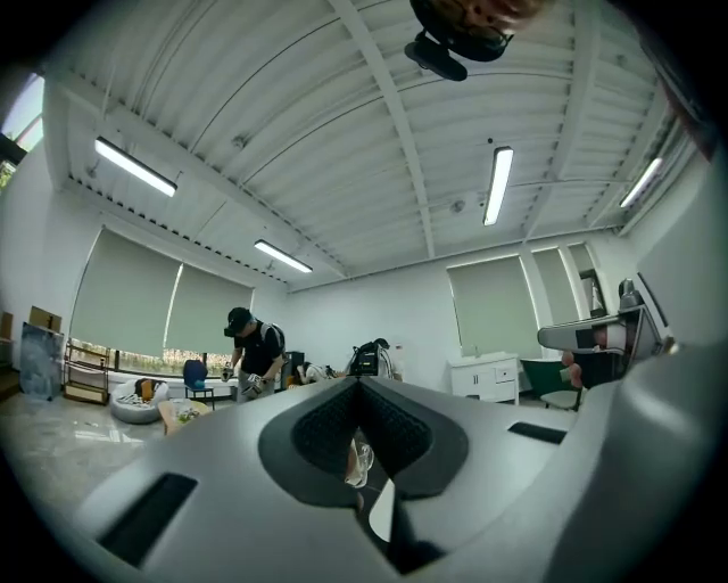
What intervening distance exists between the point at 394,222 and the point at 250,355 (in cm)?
239.7

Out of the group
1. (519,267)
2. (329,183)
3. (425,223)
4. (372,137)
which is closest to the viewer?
(372,137)

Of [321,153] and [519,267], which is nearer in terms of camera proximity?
[321,153]

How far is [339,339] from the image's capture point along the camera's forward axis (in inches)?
137.49

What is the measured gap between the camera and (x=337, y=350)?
3.445m

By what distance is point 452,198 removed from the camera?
1.832 meters

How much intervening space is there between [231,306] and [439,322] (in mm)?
4119

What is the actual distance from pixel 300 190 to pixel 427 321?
9.091ft

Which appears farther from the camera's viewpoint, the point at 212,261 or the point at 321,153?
the point at 212,261

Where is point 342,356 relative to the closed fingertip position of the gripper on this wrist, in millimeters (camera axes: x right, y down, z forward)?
(-346, 1249, 3241)

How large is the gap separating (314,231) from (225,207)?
4.239ft

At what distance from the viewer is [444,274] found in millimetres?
2999

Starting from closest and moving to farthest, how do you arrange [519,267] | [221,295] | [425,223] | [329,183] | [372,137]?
[372,137] → [329,183] → [425,223] → [519,267] → [221,295]

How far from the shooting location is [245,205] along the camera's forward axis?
163.4 centimetres

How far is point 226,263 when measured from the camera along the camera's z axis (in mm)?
2963

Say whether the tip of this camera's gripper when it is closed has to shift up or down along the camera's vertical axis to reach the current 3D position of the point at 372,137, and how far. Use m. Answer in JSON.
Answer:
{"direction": "up", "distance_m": 1.433}

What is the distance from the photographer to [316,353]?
362.6 cm

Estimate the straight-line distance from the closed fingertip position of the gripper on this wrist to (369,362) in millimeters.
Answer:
1309

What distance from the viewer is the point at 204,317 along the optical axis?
8.484ft

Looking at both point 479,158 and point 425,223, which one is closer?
point 479,158

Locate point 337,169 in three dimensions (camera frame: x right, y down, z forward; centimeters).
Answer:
(-22.7, -126.2, 151.9)

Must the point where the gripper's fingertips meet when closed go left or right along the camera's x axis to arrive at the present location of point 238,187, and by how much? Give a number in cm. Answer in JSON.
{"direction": "left", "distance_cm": 138.3}

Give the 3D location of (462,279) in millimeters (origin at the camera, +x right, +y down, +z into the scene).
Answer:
(1886, -246, 2871)

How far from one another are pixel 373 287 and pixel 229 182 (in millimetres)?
2918

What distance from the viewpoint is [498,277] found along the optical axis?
8.533 ft

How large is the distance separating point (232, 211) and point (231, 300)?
2059 millimetres

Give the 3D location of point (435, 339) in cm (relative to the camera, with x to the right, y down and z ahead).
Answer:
(130.1, 81.2, 276.5)
